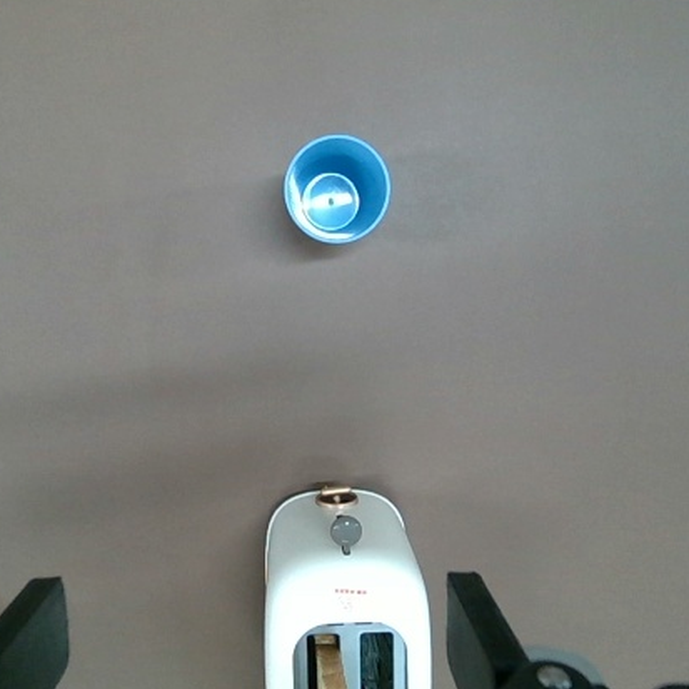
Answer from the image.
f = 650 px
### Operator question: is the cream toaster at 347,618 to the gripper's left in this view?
no

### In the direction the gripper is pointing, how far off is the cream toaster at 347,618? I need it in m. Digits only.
0.310

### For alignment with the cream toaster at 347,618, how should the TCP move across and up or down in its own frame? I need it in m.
right by 0.051; down by 0.182

